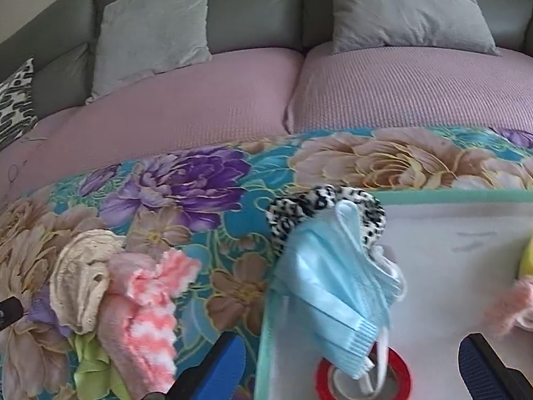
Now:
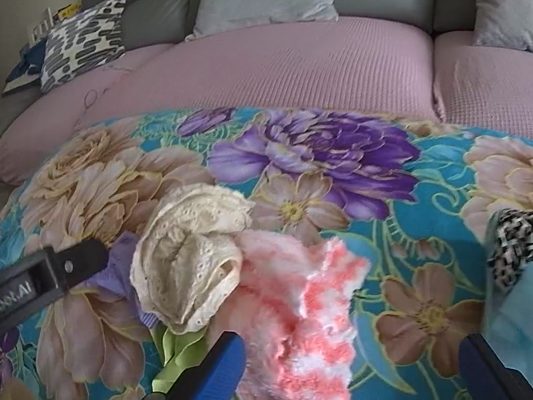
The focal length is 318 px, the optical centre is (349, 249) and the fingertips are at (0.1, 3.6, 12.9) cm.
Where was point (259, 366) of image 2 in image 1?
[116, 336]
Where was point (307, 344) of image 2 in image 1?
[141, 317]
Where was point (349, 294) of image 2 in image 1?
[184, 286]
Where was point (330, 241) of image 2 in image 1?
[166, 251]
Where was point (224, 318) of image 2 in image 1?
[102, 315]
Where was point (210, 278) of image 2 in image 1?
[87, 288]
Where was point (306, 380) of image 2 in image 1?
[141, 340]
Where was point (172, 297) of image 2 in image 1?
[74, 309]
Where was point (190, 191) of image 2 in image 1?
[77, 236]
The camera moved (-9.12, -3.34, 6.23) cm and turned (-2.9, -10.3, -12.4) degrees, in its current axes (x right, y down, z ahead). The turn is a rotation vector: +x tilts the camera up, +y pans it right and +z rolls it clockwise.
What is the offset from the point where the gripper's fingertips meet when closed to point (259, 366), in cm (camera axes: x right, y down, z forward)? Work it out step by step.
Same point in image 1: (116, 336)
Lens distortion: large, but it has little effect on this depth
Without the rotation = (116, 336) rotated by (2.9, 10.3, 12.4) degrees = (186, 271)
Disparity in y = 271 - 366 = -95 px
Pixels from centre = 271 - 249 = 22 px
Depth = (focal length × move down - pixels from centre × move ahead) / disparity = (318 × (-3.34) - 22 × 6.23) / (-95) = (-1062.12 - 137.06) / (-95) = -1199.18 / (-95) = 12.6 cm
Right of the camera ≈ -3.8 cm
Down from the camera ≈ 5.0 cm
Offset = (right, down, depth) - fingertips = (-3.8, 5.0, 12.6) - (0.1, 3.6, 12.9) = (-3.9, 1.4, -0.3) cm
Between the fingers? maybe
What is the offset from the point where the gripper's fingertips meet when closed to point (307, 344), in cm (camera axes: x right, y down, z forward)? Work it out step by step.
Same point in image 1: (141, 317)
Lens distortion: too large to triangulate
Depth by eye ≈ 13.5 cm
Right of the camera ≈ -1.8 cm
Down from the camera ≈ 4.2 cm
Offset = (right, down, depth) - fingertips = (-1.8, 4.2, 13.5) - (0.1, 3.6, 12.9) = (-1.9, 0.6, 0.6) cm
Between the fingers? yes
